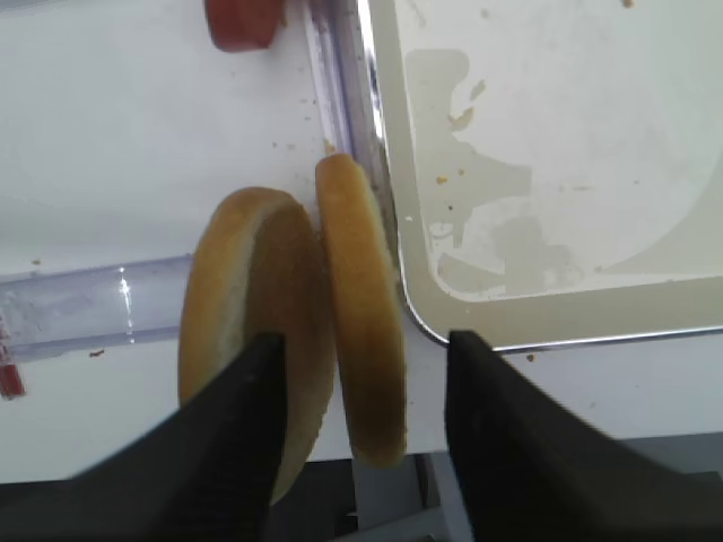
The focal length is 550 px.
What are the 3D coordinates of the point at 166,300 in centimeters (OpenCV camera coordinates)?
(-8.2, 2.4, 23.3)

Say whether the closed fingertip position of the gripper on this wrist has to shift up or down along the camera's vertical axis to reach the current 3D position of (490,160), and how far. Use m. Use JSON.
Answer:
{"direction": "up", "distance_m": 0.059}

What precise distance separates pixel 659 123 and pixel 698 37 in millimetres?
30

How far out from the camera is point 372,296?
12.3 cm

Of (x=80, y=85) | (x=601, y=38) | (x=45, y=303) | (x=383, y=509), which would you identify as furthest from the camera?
(x=383, y=509)

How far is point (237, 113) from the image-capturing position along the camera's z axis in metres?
0.207

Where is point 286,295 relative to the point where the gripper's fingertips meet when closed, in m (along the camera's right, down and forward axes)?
(-0.024, -0.013, 0.043)

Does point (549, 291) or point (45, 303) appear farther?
point (45, 303)

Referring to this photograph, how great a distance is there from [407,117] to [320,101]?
3.3cm

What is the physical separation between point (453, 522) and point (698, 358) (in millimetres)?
306

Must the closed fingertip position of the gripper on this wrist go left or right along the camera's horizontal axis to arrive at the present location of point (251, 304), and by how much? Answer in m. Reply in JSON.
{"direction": "left", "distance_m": 0.029}

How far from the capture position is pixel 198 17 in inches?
7.82

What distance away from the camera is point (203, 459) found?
0.070 metres

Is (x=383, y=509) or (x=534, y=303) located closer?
(x=534, y=303)

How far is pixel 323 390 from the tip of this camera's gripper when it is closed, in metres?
0.083

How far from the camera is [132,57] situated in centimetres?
20.4

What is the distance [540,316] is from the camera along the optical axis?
20.9 centimetres

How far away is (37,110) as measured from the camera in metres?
0.213

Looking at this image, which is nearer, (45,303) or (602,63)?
(602,63)

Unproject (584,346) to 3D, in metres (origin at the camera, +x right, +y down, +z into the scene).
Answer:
(0.079, 0.036, 0.198)

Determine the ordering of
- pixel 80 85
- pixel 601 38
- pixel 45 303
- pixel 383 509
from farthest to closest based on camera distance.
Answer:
pixel 383 509 → pixel 45 303 → pixel 80 85 → pixel 601 38

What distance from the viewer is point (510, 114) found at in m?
0.198

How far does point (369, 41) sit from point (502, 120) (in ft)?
0.190

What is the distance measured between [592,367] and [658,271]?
4.7cm

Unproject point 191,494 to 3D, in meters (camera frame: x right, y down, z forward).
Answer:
(-0.019, 0.027, 0.061)

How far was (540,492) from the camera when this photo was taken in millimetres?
64

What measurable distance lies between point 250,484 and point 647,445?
0.698 feet
